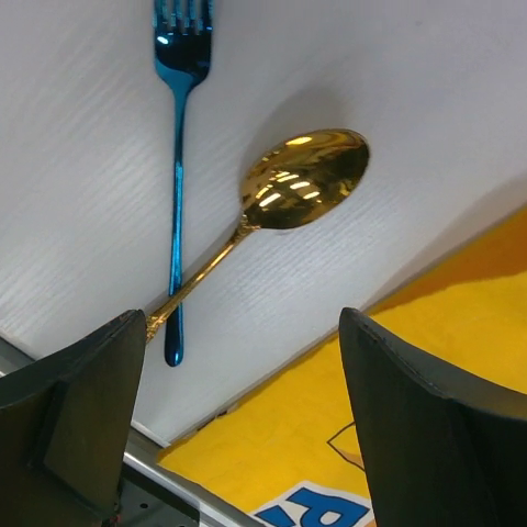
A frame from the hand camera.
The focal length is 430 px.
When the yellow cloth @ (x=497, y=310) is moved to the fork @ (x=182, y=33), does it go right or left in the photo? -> left
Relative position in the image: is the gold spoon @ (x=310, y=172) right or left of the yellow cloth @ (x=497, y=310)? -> left
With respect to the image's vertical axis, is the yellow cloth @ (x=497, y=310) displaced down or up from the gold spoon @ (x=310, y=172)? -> down
